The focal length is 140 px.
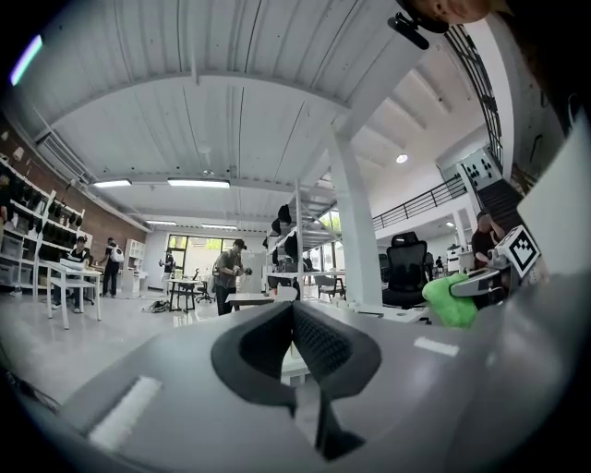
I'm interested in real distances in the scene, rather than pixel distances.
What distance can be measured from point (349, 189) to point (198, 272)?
201.46 inches

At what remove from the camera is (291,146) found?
2043mm

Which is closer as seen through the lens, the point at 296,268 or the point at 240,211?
the point at 296,268

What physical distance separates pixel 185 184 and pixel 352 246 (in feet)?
9.175

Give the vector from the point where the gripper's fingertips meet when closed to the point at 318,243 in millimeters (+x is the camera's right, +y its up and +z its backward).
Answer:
(373, -85, -1883)

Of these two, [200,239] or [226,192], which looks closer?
[226,192]

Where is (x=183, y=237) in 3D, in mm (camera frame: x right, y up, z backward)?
(-4004, -147, -4385)

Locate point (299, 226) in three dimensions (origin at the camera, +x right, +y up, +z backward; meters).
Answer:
(0.071, 0.065, -1.263)

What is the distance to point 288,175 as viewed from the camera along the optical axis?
273.3 cm

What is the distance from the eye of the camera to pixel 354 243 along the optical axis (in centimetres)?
117.1

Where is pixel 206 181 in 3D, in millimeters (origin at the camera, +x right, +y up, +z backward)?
(-1476, 907, -2107)

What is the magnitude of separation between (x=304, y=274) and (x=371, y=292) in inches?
23.79

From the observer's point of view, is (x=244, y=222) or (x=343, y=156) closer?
(x=343, y=156)

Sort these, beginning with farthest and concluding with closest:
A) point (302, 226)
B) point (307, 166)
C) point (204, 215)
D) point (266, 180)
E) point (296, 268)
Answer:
point (204, 215)
point (266, 180)
point (307, 166)
point (296, 268)
point (302, 226)

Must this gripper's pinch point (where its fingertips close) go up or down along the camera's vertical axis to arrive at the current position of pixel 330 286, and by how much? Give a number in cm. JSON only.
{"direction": "down", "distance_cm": 82.6}

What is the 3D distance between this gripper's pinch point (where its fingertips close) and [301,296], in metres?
1.086

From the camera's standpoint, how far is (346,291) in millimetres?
1190

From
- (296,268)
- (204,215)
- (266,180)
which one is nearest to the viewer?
(296,268)

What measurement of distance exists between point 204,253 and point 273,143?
14.145ft

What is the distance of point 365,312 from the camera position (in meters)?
0.708

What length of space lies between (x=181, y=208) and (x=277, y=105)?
3950 mm

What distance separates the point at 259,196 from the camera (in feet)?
11.445

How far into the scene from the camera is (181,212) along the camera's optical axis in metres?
3.686

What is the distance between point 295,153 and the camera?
7.211ft

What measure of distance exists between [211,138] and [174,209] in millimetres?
3165

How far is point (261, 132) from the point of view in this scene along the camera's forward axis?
1752mm

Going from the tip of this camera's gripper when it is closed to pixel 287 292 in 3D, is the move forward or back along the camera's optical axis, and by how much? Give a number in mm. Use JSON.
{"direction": "forward", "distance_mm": 1143}
